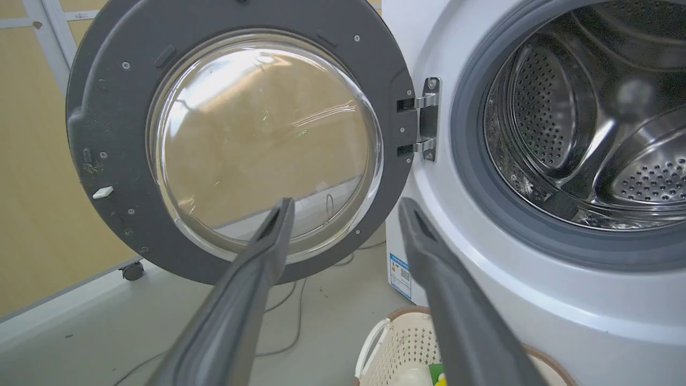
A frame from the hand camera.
what depth is the spot at column 116, row 344 at
Answer in inches. 25.7 inches
the spot at column 194, row 16 further than 4.9 inches from cam Yes
Depth check: which is nearer the camera, the spot at column 371, row 301 or the spot at column 282, row 44? The spot at column 282, row 44
How far into the scene is the spot at column 264, row 97, counting from the camera? Answer in inches. 12.7 inches
Tell me how far into the scene the spot at column 234, row 15 sits, measured from the camera. Answer in inches. 11.4 inches
